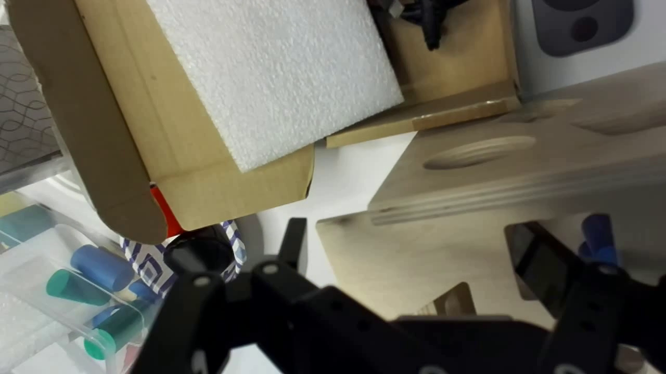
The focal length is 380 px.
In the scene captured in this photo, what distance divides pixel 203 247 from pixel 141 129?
13.7 centimetres

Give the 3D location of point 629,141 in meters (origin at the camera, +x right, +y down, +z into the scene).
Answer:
(0.096, -0.015, 0.126)

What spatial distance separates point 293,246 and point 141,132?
176 mm

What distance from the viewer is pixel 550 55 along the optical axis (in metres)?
0.23

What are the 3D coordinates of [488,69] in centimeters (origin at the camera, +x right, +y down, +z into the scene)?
(9.8, -7.6, 24.3)

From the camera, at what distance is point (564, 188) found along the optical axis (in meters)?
0.12

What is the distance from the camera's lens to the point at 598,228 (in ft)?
0.76

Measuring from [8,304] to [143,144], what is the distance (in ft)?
1.12

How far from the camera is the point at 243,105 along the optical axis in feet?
0.77

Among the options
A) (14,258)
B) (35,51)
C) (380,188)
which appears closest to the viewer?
(380,188)

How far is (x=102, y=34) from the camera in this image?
0.775 ft

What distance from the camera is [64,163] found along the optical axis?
351mm

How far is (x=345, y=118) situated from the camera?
9.38 inches

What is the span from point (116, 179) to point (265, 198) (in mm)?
93

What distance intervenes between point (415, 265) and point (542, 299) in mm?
47

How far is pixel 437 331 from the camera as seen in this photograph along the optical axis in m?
0.09

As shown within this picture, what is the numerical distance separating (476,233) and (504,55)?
14.8 cm

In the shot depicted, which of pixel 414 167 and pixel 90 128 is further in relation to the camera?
pixel 90 128

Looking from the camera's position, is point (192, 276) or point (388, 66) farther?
point (388, 66)

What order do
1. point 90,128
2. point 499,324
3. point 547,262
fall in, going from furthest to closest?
1. point 90,128
2. point 547,262
3. point 499,324

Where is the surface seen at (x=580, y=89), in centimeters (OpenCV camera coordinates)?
(13.7, -5.6, 21.4)

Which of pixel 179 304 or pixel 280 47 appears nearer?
pixel 179 304

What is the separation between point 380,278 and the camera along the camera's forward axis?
171 mm
